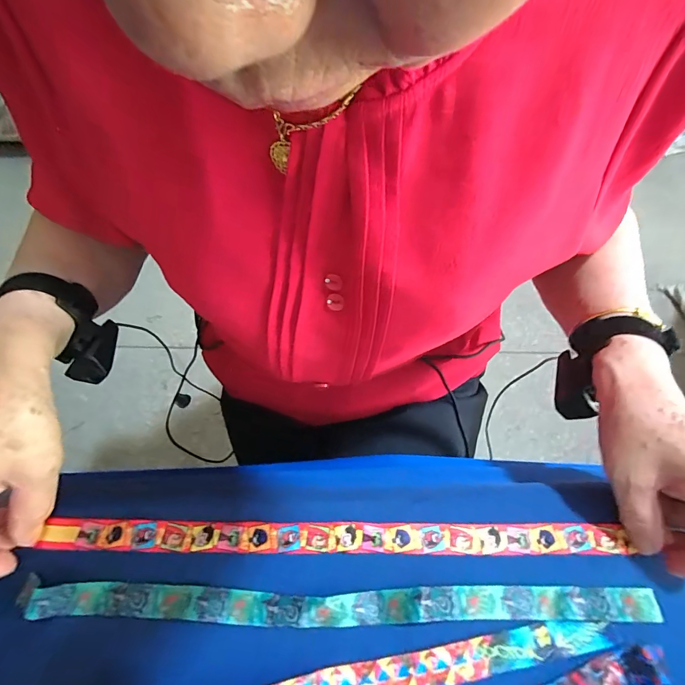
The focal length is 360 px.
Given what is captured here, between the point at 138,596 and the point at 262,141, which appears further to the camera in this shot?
the point at 138,596

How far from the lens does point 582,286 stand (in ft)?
1.110

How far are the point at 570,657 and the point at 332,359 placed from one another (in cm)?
25.1

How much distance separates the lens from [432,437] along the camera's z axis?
0.389 m

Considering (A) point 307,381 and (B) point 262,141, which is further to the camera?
(A) point 307,381

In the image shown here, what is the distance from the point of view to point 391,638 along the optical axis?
24.2 centimetres

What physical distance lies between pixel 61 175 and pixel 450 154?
27.5 cm

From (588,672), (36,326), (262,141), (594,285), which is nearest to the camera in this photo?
(262,141)

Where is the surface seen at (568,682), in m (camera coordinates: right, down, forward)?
(0.143, 0.216, 0.228)

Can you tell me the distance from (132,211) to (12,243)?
2.389m

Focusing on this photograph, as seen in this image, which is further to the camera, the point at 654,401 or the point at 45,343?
the point at 45,343

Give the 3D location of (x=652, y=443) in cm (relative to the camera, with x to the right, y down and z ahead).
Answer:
(20.6, 6.7, 24.0)

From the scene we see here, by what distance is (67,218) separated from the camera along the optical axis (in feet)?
0.998

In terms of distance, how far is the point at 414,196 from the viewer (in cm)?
19.9

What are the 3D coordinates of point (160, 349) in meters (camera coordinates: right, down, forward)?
(-0.594, 0.023, 1.173)

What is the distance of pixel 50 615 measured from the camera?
243 millimetres

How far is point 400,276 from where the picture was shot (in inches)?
8.54

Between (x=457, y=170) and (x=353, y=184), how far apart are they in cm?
5.6

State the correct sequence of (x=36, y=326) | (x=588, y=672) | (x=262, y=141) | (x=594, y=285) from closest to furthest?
1. (x=262, y=141)
2. (x=588, y=672)
3. (x=36, y=326)
4. (x=594, y=285)

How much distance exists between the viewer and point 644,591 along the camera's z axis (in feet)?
0.829

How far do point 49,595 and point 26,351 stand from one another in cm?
16.9

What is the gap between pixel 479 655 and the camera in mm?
235
